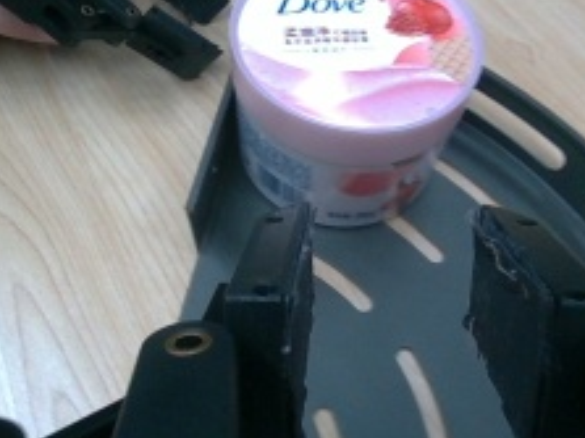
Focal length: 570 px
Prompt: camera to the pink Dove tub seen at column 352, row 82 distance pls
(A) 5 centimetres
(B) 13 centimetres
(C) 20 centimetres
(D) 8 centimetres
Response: C

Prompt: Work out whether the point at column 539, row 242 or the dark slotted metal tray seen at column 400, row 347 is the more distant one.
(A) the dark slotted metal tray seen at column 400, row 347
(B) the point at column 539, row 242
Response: A

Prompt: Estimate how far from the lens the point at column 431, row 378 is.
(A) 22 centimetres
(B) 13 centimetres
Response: A

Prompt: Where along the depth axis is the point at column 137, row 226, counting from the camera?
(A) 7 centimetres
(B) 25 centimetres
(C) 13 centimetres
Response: B

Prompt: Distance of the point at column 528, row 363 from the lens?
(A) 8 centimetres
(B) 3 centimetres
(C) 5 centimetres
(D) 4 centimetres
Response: A

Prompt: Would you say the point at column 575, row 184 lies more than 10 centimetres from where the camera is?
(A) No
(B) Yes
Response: B

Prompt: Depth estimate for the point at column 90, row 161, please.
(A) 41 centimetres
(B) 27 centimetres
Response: B

